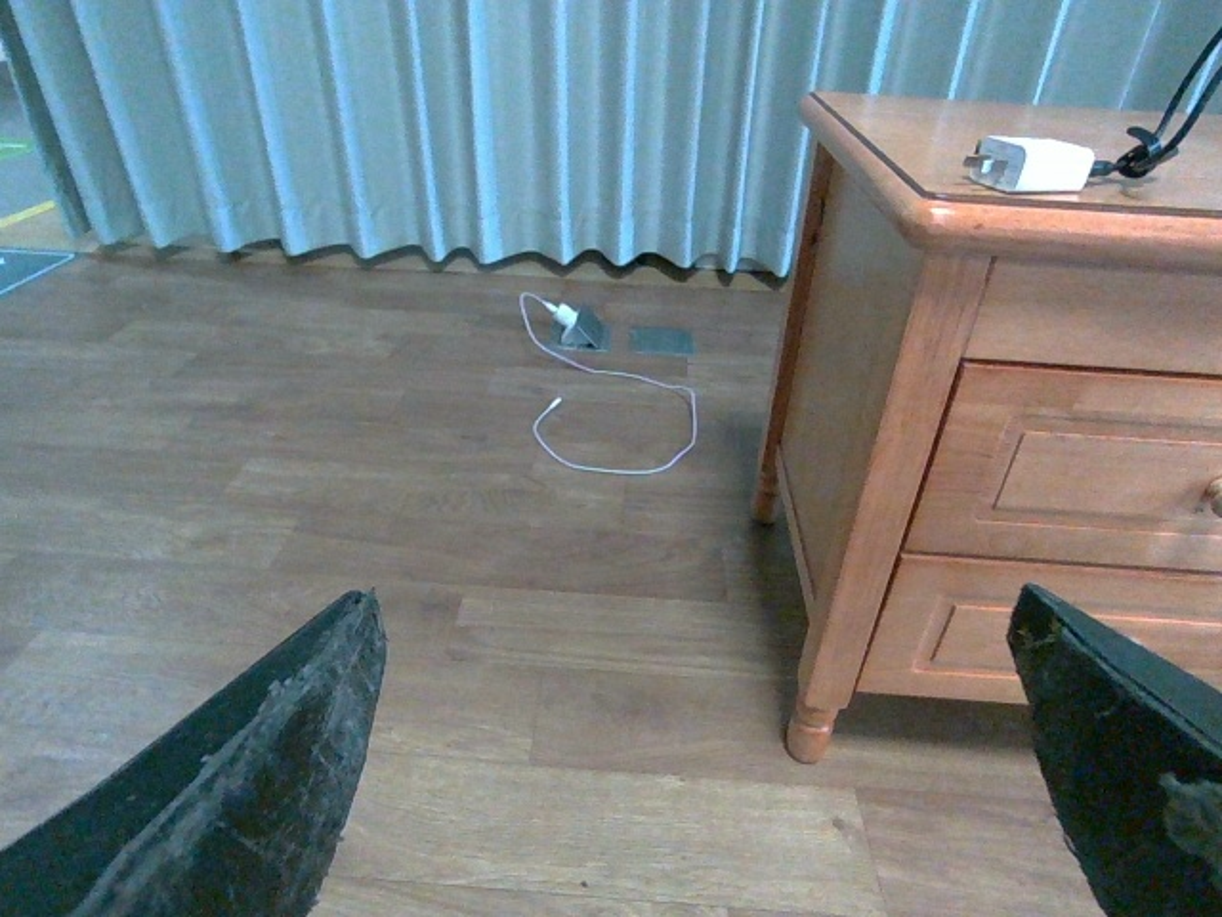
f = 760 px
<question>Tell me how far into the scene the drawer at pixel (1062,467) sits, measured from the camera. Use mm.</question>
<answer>482</answer>
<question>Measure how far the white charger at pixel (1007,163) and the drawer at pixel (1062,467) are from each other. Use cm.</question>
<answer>19.8</answer>
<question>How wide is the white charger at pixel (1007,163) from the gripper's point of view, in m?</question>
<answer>0.026</answer>
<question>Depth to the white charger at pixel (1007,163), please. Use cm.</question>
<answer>39.5</answer>
